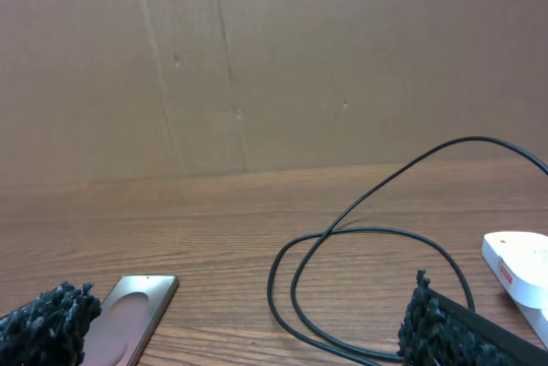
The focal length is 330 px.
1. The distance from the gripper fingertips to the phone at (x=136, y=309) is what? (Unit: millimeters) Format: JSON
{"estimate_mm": 304}
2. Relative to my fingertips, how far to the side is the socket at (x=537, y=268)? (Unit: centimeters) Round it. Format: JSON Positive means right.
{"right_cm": 23}
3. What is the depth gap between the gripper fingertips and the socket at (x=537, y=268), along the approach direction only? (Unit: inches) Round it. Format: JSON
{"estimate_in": 5}
